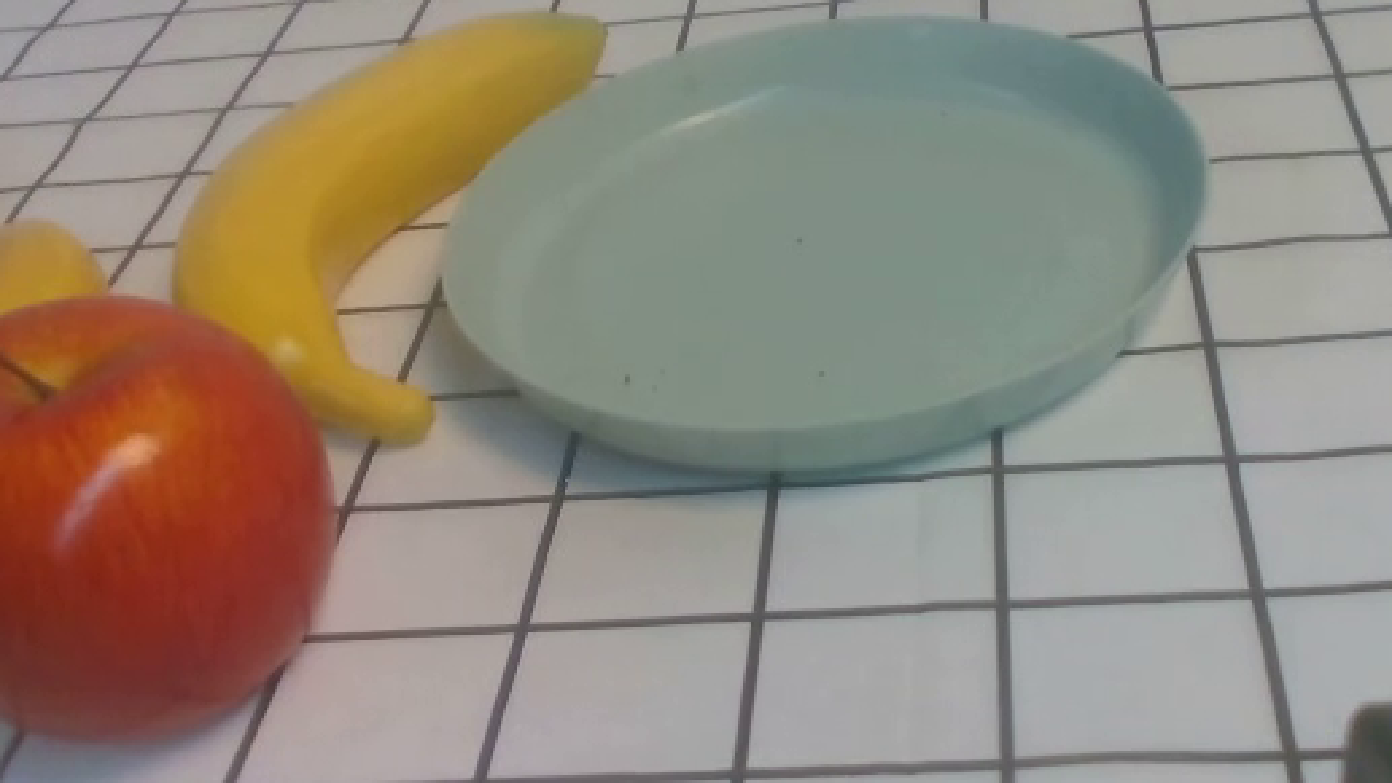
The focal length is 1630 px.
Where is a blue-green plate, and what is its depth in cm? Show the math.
Location: (825, 251)
Opposite edges: (457, 321), (1206, 172)
Apparent size = sqrt((1206 - 457)^2 + (321 - 172)^2) = 764 px
Physical size: about 18.1 cm
Depth = focal length * physical size / apparent size = 1630 * 18.1 / 764 = 38.6 cm
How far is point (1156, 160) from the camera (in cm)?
40.7
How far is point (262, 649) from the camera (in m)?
0.307
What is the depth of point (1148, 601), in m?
0.310
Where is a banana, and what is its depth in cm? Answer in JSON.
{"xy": [340, 181], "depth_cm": 41.5}
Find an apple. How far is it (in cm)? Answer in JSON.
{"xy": [138, 520], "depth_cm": 28.2}
